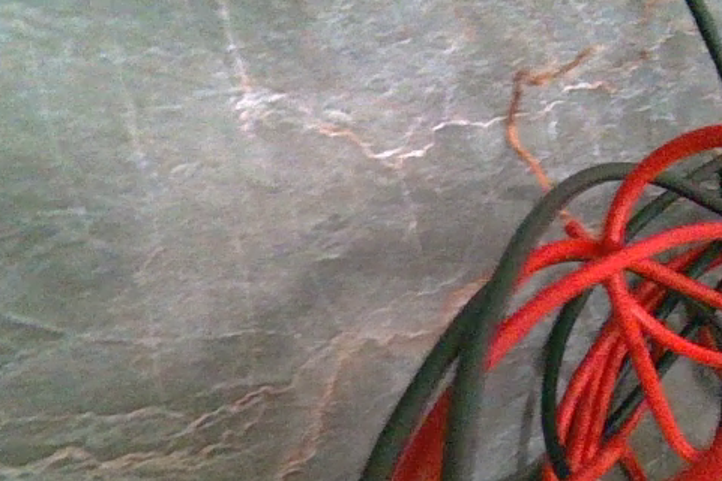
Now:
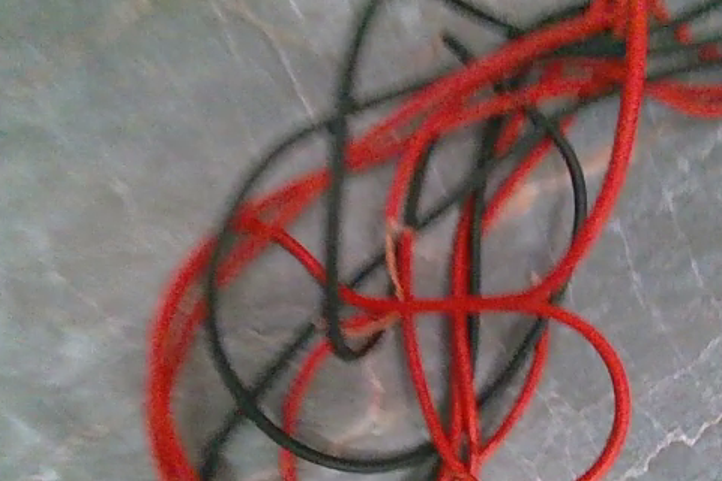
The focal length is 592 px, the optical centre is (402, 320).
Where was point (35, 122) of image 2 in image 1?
out of view
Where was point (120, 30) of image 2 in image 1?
out of view
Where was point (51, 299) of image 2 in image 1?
out of view
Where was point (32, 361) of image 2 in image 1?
out of view
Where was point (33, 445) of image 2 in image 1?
out of view
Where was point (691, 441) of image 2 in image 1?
out of view
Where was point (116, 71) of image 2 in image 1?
out of view
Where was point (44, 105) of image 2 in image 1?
out of view
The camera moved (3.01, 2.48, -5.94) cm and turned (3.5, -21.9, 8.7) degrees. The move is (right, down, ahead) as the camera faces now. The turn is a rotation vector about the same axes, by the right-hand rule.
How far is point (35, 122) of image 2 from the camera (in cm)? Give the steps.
Match in image 1: out of view, so can't triangulate
Estimated depth: about 14.0 cm
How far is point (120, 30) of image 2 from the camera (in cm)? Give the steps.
Match in image 1: out of view, so can't triangulate
Estimated depth: about 14.3 cm
